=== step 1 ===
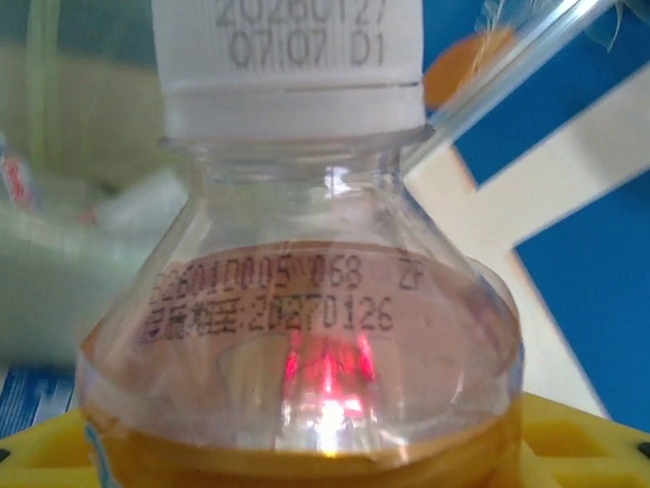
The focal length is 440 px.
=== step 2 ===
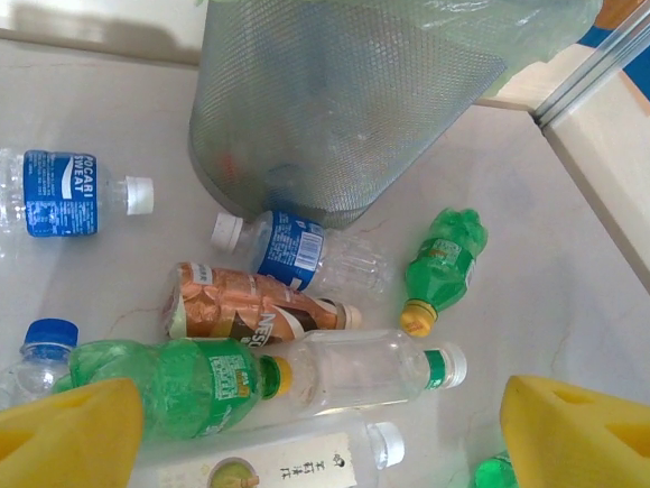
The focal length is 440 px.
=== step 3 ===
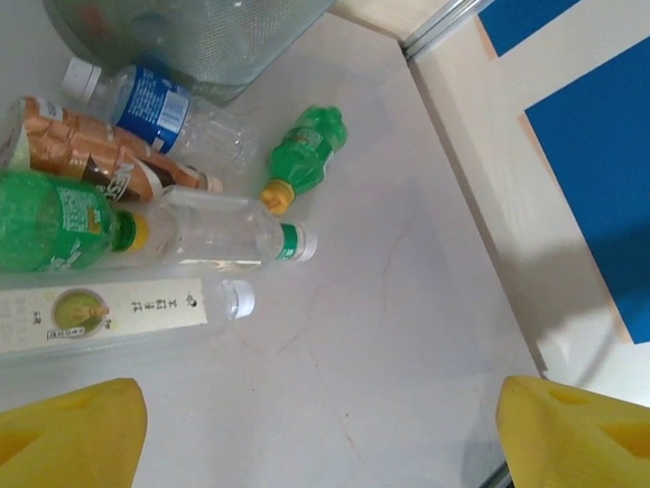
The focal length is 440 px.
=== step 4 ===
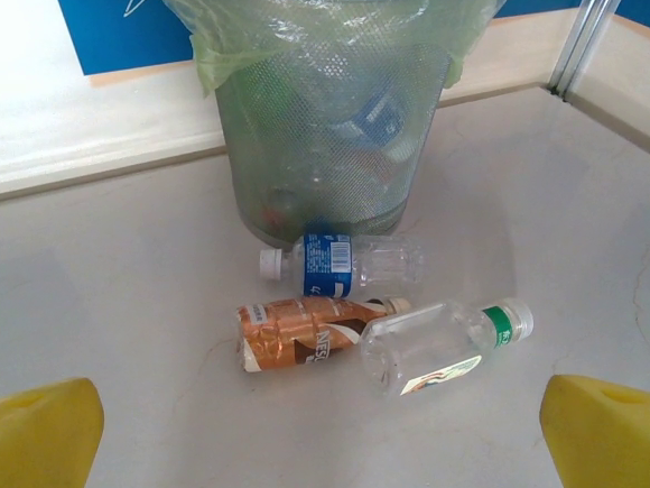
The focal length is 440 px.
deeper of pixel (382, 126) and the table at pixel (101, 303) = table at pixel (101, 303)
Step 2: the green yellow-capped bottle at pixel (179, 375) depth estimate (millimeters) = 249
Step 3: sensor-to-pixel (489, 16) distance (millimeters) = 799
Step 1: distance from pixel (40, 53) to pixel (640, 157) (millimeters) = 670
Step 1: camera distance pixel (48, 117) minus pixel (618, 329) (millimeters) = -210
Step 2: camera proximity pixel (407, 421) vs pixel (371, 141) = pixel (371, 141)
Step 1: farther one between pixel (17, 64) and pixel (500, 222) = pixel (500, 222)
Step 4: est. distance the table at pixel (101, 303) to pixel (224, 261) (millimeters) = 130
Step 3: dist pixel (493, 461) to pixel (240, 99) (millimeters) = 531
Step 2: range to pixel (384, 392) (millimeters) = 332
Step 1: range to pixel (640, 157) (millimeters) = 567
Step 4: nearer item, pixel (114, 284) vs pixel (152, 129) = pixel (114, 284)
